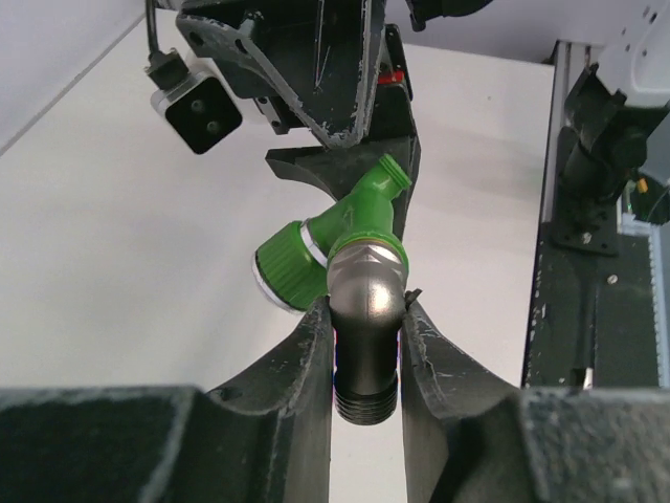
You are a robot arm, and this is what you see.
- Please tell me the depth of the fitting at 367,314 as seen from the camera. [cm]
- 12.3 centimeters
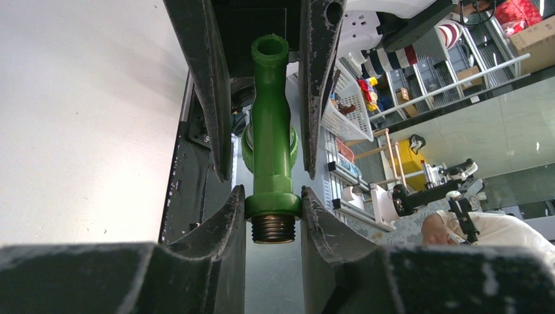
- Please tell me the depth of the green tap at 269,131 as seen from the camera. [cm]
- 13.5 centimeters
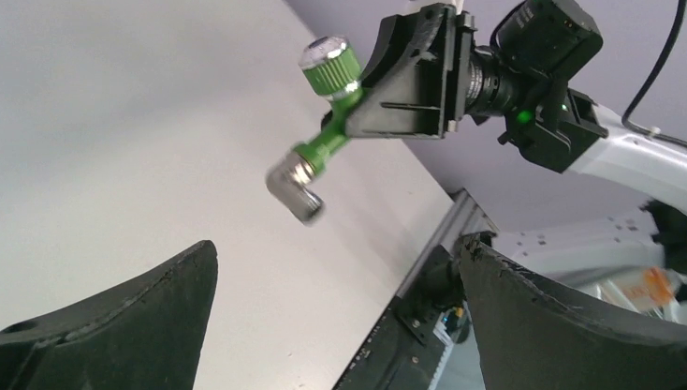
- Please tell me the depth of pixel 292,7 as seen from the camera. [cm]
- 91.0 centimeters
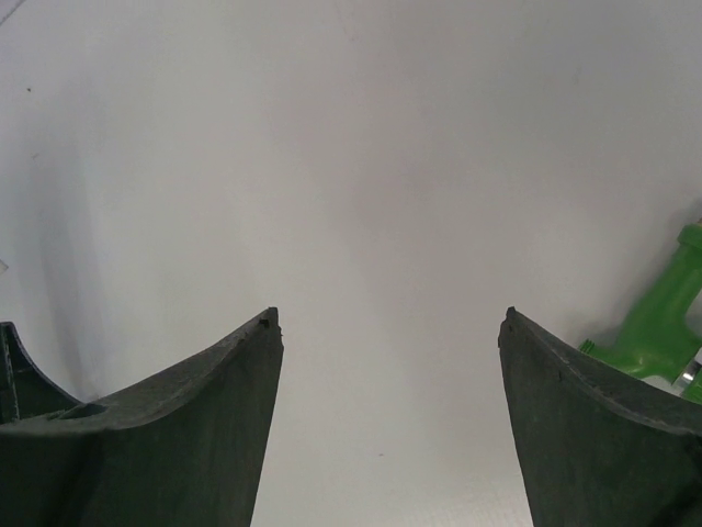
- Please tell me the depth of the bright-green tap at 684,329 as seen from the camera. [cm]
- 21.3 centimeters
